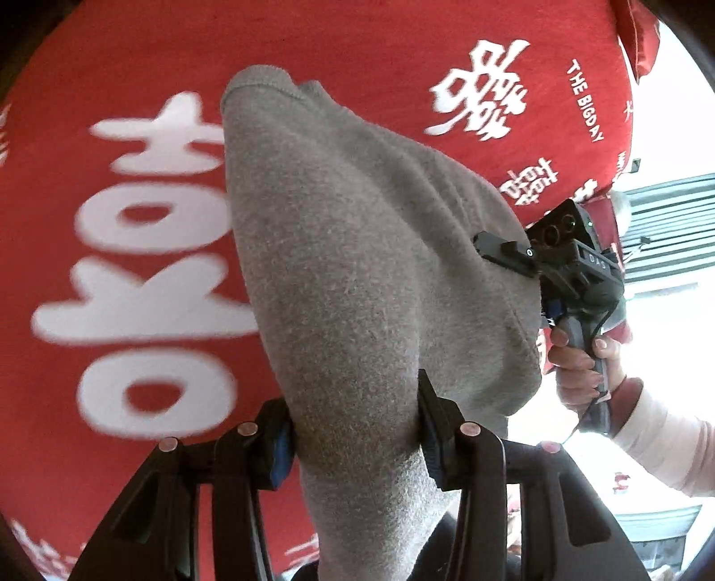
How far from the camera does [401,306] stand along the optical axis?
0.351ft

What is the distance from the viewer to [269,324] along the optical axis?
0.317 feet

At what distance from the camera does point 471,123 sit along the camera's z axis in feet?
1.09

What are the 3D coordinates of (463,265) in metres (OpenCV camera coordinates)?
(0.065, -0.025, 0.162)

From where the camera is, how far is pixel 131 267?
0.15 m

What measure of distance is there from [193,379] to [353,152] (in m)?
0.19

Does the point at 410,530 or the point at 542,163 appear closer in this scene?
the point at 410,530

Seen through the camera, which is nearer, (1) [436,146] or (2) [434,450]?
(2) [434,450]

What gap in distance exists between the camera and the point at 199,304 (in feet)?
0.58

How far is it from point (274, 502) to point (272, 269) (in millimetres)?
220

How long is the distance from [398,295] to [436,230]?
7.5 centimetres

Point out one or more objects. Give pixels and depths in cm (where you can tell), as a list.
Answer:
- grey garment (357,268): 10.1 cm
- pale sleeve (666,451)
- red blanket (134,67)

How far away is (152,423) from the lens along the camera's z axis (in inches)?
5.40

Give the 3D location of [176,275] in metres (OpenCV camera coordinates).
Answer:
(-0.135, -0.023, 0.169)

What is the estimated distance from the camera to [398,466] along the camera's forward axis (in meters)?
0.09

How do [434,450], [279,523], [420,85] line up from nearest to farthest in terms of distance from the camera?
[434,450], [279,523], [420,85]

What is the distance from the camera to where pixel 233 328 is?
0.625ft

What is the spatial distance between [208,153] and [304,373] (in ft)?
0.76
